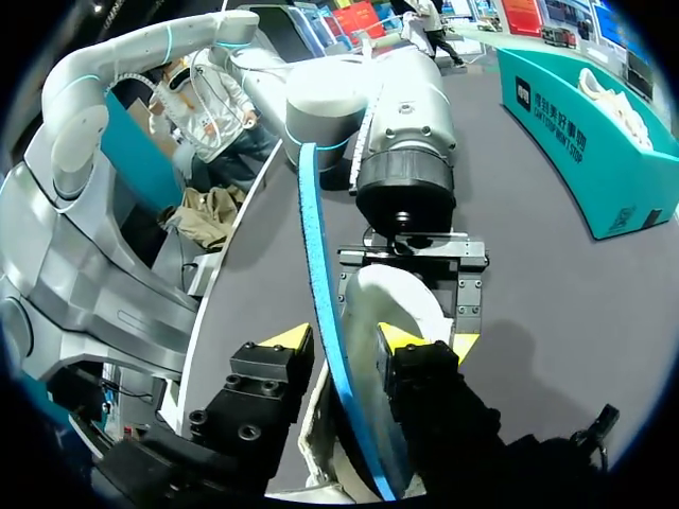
[request] How far from point 465,314 is point 188,286, in cm? Digits only.
[reply] 111.8
[request] I want the one farther from the camera, point 495,203 or point 525,281.
[reply] point 495,203
[request] Estimate depth: point 465,314. [cm] Digits only.
[reply] 14.8
[request] What is the depth value of point 346,119, in cm? Digits only.
[reply] 23.9
[request] What is the distance between point 525,281 and point 346,119, measured point to point, in cm? Digits only.
[reply] 27.1
[request] Estimate the real-world distance between point 246,171 and point 211,243. [cm] Digits only.
[reply] 46.2
[request] For this image, determine the depth of point 211,243. [cm] Digits only.
[reply] 111.0
